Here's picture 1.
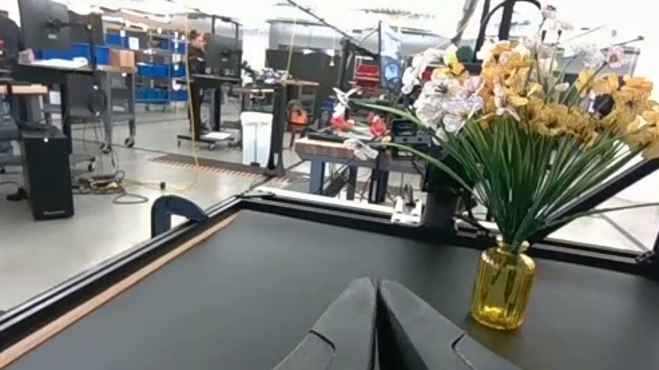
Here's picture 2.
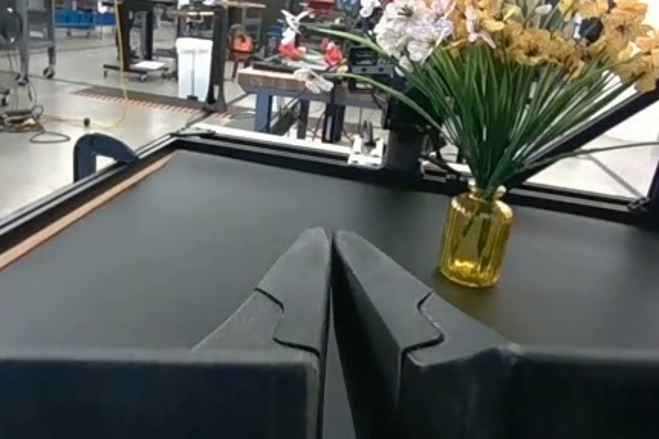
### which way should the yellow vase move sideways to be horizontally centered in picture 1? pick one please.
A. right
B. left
B. left

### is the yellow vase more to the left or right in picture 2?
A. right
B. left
A. right

